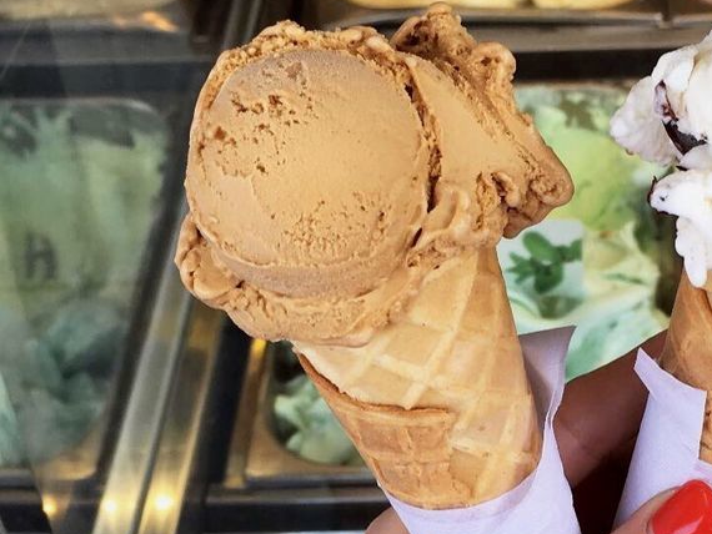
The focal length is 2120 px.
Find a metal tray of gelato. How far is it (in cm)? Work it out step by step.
Pixel: (542, 281)
Opposite edges: (226, 482), (651, 179)
Size in pixels = √((651 - 226)² + (482 - 179)²) = 522 px
Actual size ≈ 20.8 cm
Depth = focal length × actual size / size in pixels = 2120 × 20.8 / 522 = 84.5 cm
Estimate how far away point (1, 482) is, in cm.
62.6
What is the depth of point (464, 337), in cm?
50.8
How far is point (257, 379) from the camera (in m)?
0.83
